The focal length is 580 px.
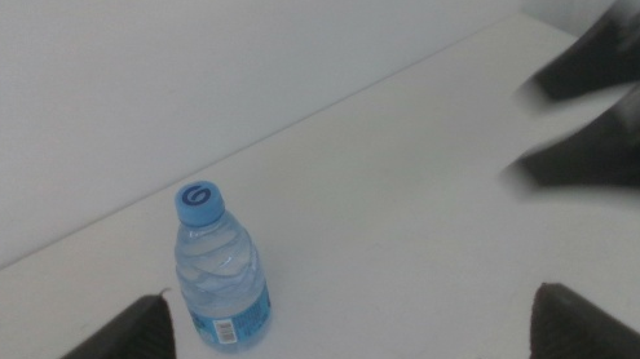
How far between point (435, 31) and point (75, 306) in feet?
1.786

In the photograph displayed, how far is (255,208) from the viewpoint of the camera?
24.88 inches

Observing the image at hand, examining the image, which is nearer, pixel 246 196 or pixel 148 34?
pixel 148 34

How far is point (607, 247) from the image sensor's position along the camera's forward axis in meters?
0.551

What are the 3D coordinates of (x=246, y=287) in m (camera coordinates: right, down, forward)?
(-0.057, 0.083, 0.452)

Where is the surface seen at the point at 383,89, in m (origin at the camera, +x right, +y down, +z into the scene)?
(0.084, -0.119, 0.771)

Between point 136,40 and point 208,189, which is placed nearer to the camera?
point 208,189

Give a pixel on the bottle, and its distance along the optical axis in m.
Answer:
(220,267), 0.425 m

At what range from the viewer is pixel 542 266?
0.541m

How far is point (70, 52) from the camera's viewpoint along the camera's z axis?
515mm

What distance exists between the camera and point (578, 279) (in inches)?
20.72

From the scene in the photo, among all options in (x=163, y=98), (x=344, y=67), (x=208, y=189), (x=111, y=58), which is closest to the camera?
(x=208, y=189)

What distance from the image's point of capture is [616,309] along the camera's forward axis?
1.645 feet

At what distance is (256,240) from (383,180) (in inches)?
6.14

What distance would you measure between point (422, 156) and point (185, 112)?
10.46 inches

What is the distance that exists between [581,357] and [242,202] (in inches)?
22.07

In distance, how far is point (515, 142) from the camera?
2.201 ft

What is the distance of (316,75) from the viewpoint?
697mm
